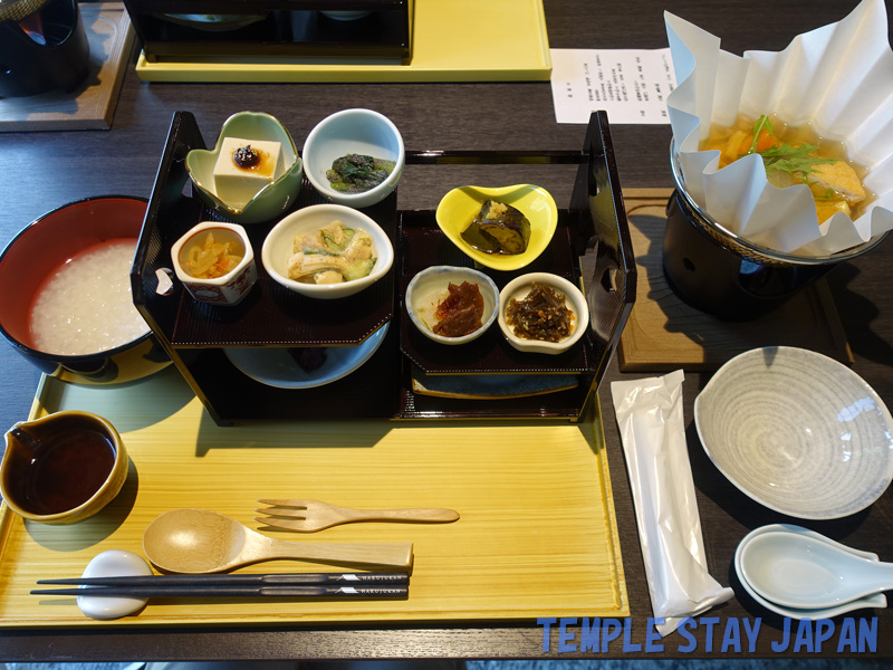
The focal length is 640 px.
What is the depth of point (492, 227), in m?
0.456
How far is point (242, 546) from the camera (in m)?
0.398
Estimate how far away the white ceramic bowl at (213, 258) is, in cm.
38.1
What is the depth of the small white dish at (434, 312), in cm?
44.4
